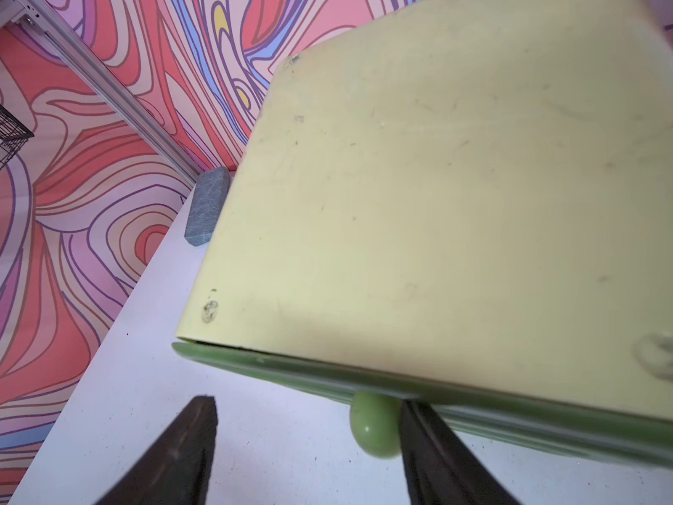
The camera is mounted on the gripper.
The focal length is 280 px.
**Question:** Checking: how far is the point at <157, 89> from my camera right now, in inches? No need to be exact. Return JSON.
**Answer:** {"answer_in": 20}

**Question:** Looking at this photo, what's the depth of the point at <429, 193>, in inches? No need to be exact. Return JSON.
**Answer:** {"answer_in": 4}

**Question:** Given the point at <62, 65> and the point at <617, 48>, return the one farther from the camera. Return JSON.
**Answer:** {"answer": "point at <62, 65>"}

